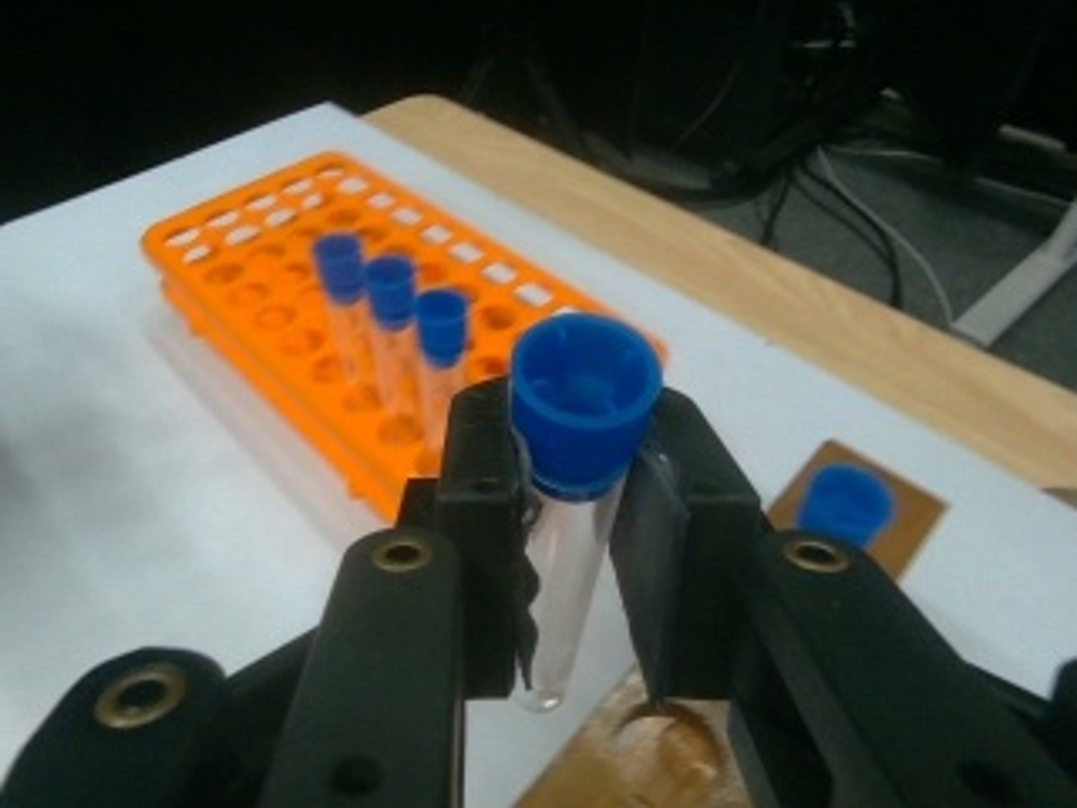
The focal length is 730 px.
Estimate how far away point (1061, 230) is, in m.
1.372
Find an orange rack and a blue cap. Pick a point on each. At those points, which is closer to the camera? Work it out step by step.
Orange rack: pixel (230, 247), depth ≈ 35.3 cm
Blue cap: pixel (587, 375), depth ≈ 7.9 cm
Compare the depths: 7.9 < 35.3
Answer: blue cap
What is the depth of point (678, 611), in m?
0.077
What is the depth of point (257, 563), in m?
0.284
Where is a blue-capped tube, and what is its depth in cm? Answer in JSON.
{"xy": [442, 308], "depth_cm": 20.4}
